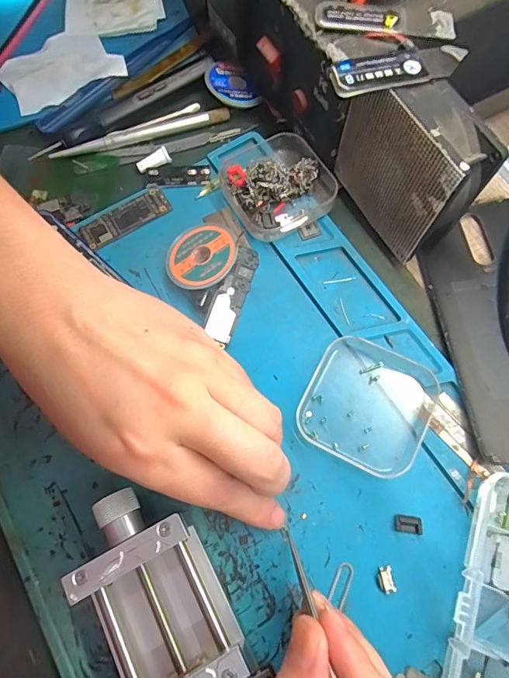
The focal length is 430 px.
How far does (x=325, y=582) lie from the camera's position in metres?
0.212

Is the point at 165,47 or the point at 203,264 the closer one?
the point at 203,264

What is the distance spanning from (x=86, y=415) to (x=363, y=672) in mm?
137

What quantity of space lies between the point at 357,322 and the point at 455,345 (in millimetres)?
56

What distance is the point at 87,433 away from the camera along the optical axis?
0.558ft

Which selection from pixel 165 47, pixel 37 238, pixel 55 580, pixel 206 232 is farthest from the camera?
pixel 165 47

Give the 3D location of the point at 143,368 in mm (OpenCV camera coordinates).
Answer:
(-45, 12, 174)

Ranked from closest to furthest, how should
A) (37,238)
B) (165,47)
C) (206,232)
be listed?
(37,238) < (206,232) < (165,47)

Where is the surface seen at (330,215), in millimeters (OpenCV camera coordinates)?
(50, -81, 282)

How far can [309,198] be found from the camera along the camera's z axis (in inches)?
11.05

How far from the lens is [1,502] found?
22.7 cm

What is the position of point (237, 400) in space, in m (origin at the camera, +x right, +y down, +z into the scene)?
(-0.007, 0.026, 0.185)

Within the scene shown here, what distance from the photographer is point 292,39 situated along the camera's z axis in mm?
233

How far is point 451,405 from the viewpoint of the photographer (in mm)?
239

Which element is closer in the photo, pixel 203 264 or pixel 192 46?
pixel 203 264

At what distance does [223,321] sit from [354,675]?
0.171 m

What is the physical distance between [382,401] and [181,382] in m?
0.119

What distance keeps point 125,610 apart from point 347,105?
277 millimetres

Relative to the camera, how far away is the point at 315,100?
9.66 inches

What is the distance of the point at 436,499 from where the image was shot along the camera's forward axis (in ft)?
0.733

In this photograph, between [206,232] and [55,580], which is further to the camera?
[206,232]

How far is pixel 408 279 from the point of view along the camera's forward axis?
27.0 cm

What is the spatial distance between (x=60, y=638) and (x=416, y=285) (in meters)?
0.269
